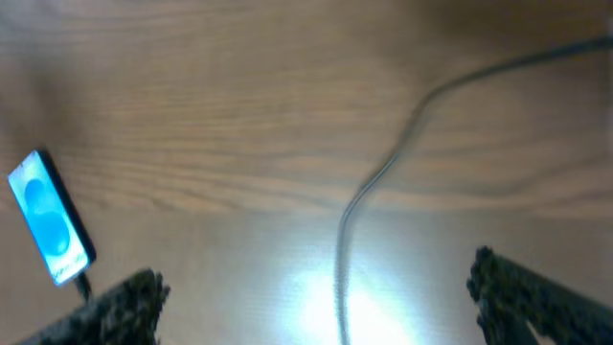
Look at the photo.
how far forward along the tool axis is the phone at pixel (54,221) relative to the finger tips
(Unit: mm)
roughly 239 mm
Test item: indicate whether the phone at pixel (54,221) is located left or right of the gripper.
left
